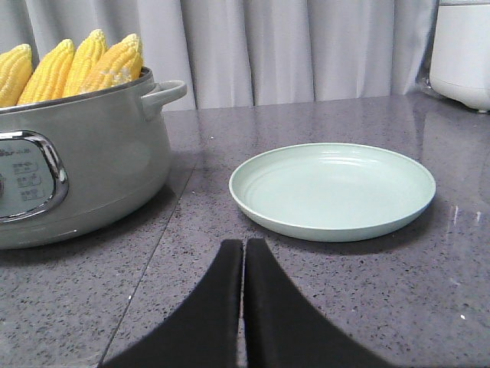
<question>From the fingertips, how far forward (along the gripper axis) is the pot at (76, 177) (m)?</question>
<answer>0.198 m.</answer>
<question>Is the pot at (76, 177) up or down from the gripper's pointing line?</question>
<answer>Down.</answer>
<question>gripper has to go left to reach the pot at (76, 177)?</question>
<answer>Yes.</answer>
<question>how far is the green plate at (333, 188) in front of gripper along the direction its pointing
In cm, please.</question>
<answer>26.9 cm.</answer>
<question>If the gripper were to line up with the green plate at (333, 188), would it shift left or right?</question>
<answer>Right.</answer>
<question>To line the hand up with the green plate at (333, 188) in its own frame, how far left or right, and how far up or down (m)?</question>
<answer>Right by 0.097 m / down by 0.091 m.</answer>
